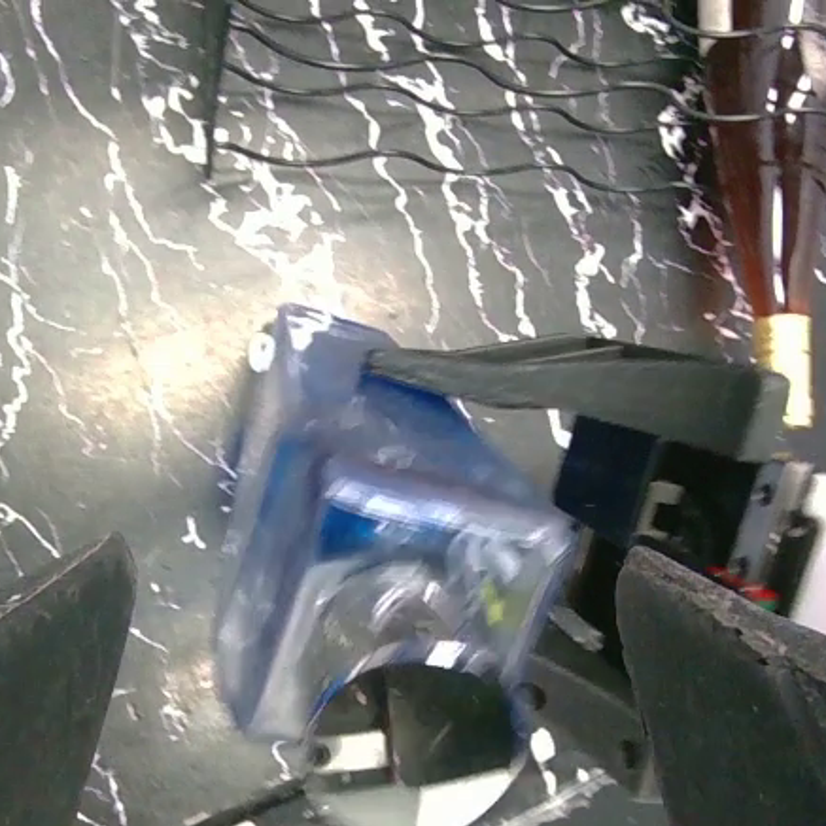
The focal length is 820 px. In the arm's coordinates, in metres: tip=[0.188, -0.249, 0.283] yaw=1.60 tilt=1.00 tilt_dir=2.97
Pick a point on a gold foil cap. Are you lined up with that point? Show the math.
Gold foil cap: pixel (783, 329)
Spot straight below the gripper: (215, 544)
Gap right in the picture ≈ 0.303 m
Gap up in the picture ≈ 0.119 m
Picture right, in the arm's axes = (cos(yaw), sin(yaw)) = (cos(1.60), sin(1.60)) = (-0.029, 1.000)
Picture up, in the arm's axes = (-sin(yaw), cos(yaw)) = (-1.000, -0.029)
Move = gap right × picture right + gap up × picture up = 0.303 × (-0.029, 1.000) + 0.119 × (-1.000, -0.029) = (-0.128, 0.300) m
Goal = tip + move = (0.188, -0.249) + (-0.128, 0.300) = (0.060, 0.051) m
Length of the move = √((-0.128)² + 0.300²) = 0.326 m
Lined up (within 0.02 m)? 0.326 ≥ 0.02, so no
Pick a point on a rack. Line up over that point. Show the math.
Rack: pixel (566, 76)
Spot straight below the gripper: (215, 544)
Gap right in the picture ≈ 0.196 m
Gap up in the picture ≈ 0.274 m
Picture right, in the arm's axes = (cos(yaw), sin(yaw)) = (cos(1.60), sin(1.60)) = (-0.029, 1.000)
Picture up, in the arm's axes = (-sin(yaw), cos(yaw)) = (-1.000, -0.029)
Move = gap right × picture right + gap up × picture up = 0.196 × (-0.029, 1.000) + 0.274 × (-1.000, -0.029) = (-0.280, 0.188) m
Goal = tip + move = (0.188, -0.249) + (-0.280, 0.188) = (-0.092, -0.061) m
Length of the move = √((-0.280)² + 0.188²) = 0.337 m
Lined up already (within 0.02 m)? 0.337 ≥ 0.02, so no
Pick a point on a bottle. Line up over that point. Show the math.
Bottle: pixel (772, 74)
Spot straight below the gripper: (215, 544)
Gap right in the picture ≈ 0.288 m
Gap up in the picture ≈ 0.257 m
Picture right, in the arm's axes = (cos(yaw), sin(yaw)) = (cos(1.60), sin(1.60)) = (-0.029, 1.000)
Picture up, in the arm's axes = (-sin(yaw), cos(yaw)) = (-1.000, -0.029)
Move = gap right × picture right + gap up × picture up = 0.288 × (-0.029, 1.000) + 0.257 × (-1.000, -0.029) = (-0.265, 0.281) m
Goal = tip + move = (0.188, -0.249) + (-0.265, 0.281) = (-0.077, 0.032) m
Length of the move = √((-0.265)² + 0.281²) = 0.386 m
Lined up already (within 0.02 m)? 0.386 ≥ 0.02, so no
